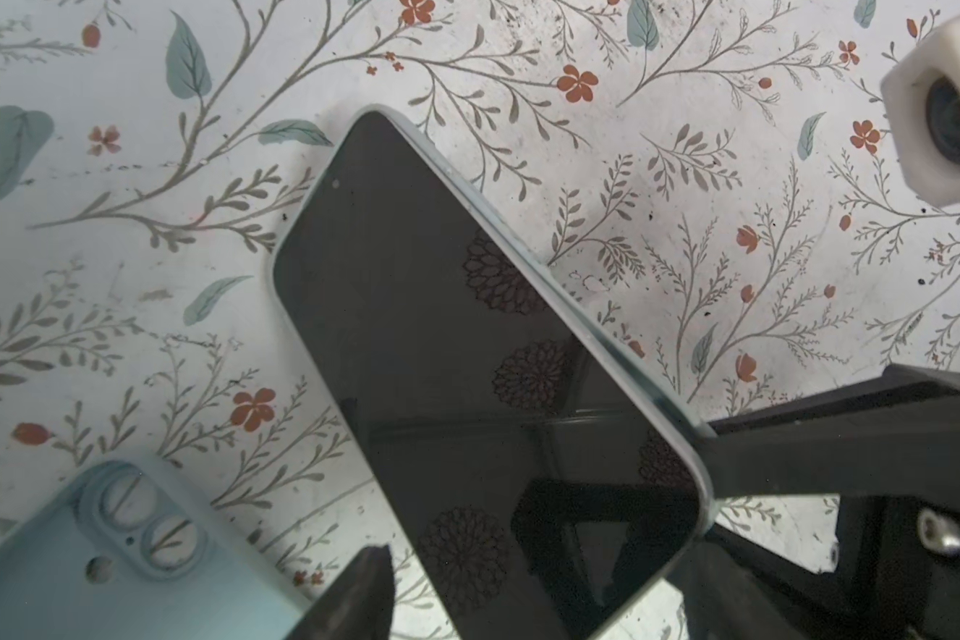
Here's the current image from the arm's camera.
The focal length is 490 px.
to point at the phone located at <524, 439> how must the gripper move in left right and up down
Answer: Left 2mm and up 3mm
